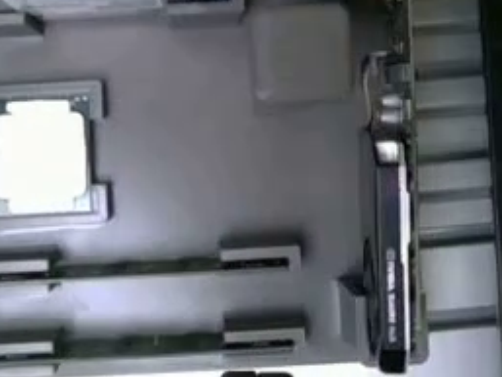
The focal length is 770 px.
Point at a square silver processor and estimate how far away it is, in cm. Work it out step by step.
Pixel: (45, 186)
Endpoints: (44, 85), (49, 226)
Apparent span = sqrt((49 - 44)^2 + (226 - 85)^2) = 141 px
True span: about 6.4 cm
Distance = focal length * true span / apparent span = 770 * 6.4 / 141 = 35.0 cm
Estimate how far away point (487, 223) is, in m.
0.364
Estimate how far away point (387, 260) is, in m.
0.284
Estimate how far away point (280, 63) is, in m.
0.224
